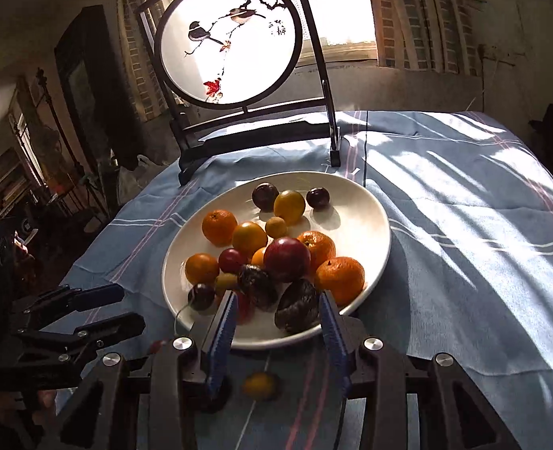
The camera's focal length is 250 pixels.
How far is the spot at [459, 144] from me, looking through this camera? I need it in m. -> 0.380 m
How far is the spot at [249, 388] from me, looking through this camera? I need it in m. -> 0.154 m
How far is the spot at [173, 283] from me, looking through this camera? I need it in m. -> 0.249 m
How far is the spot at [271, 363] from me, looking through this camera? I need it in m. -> 0.184 m
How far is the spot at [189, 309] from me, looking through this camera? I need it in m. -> 0.224 m
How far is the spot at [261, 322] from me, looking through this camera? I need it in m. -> 0.211 m
